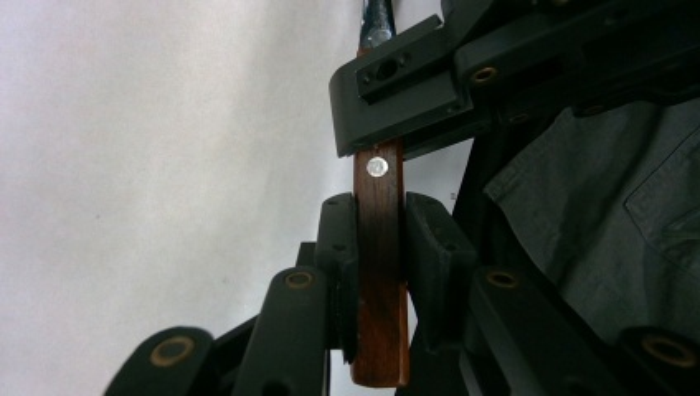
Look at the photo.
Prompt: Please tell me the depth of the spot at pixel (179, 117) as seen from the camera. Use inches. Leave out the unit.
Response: 5.7

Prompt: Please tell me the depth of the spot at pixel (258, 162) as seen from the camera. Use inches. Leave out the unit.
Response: 5.9

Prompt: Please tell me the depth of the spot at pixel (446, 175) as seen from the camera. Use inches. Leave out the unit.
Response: 6.4

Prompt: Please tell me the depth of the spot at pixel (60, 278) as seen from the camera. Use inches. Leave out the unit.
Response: 5.6

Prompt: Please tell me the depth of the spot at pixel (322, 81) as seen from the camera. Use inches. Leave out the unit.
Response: 6.0

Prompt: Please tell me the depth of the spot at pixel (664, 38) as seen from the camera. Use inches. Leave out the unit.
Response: 3.2

